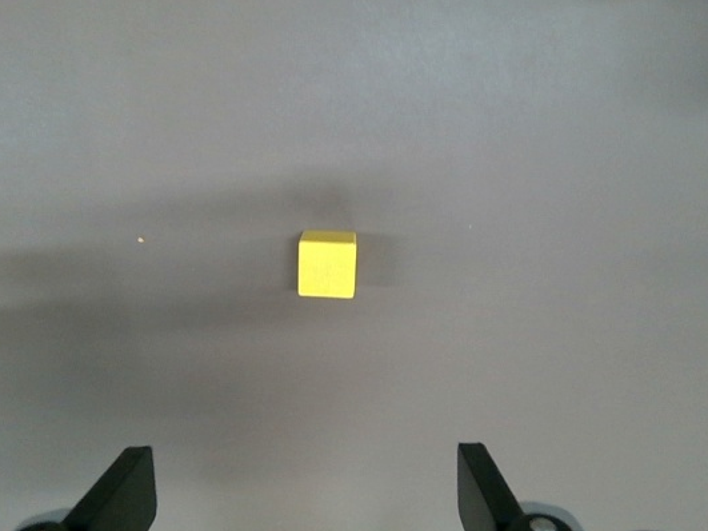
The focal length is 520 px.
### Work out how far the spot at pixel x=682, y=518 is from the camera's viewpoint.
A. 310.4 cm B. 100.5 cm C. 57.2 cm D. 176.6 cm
C

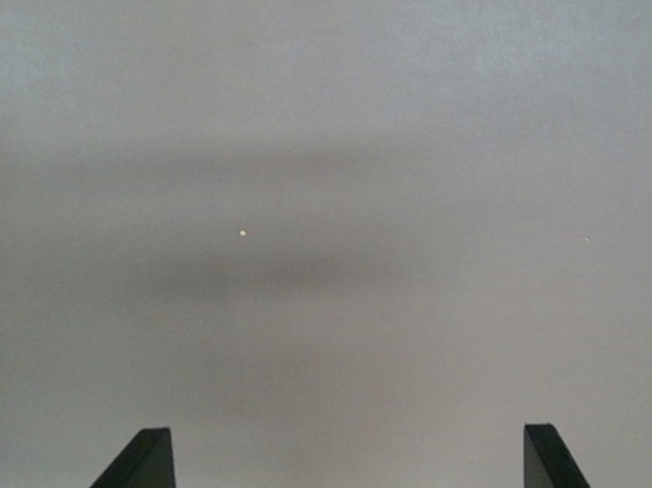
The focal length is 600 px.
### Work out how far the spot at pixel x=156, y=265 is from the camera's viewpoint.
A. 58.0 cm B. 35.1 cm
A

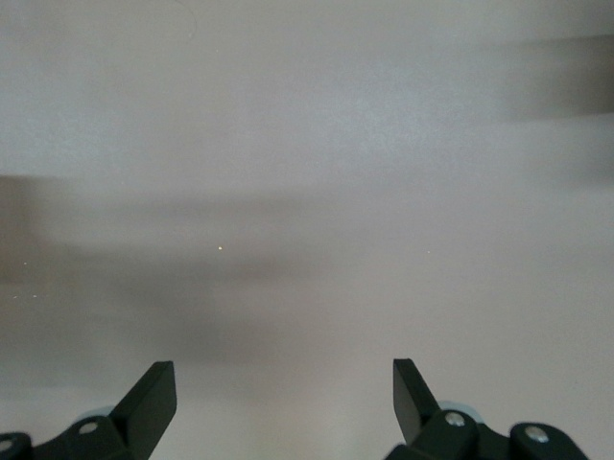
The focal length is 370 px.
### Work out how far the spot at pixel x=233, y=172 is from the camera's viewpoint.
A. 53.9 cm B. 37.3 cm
A

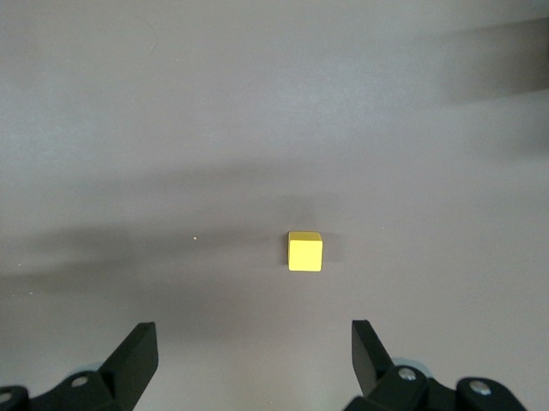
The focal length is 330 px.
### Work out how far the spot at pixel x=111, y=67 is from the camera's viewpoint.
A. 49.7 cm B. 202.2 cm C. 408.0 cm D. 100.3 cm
A

